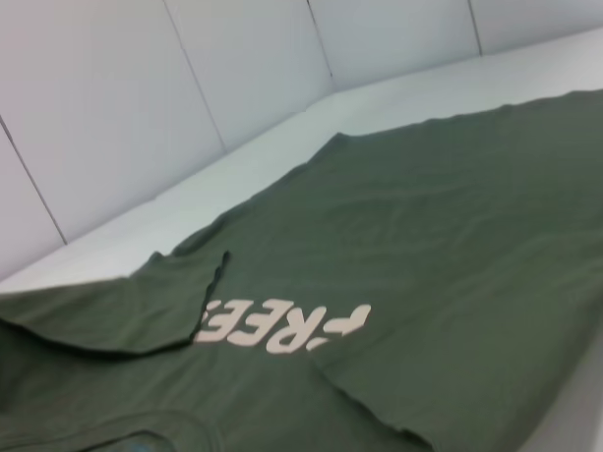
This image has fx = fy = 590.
[request] please estimate depth for pixel column 579, row 90
Measure in millimeters.
[reply] 731 millimeters
[request] please estimate depth for pixel column 340, row 125
Measure in millimeters.
[reply] 1095 millimeters
[request] please estimate depth for pixel column 95, row 77
Measure in millimeters.
[reply] 1036 millimeters
